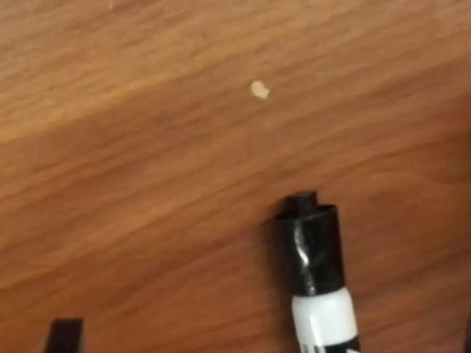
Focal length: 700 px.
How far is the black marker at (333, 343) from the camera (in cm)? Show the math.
Physical size ≈ 1.6 cm
Opposite edges: (298, 350), (358, 339)
Size in the image = √((358 - 298)² + (350 - 339)²) = 61 px
Distance from the camera = focal length × physical size / size in the image = 700 × 1.6 / 61 = 18.4 cm
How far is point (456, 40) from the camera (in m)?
0.198
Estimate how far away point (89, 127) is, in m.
0.196
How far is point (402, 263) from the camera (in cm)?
20.8
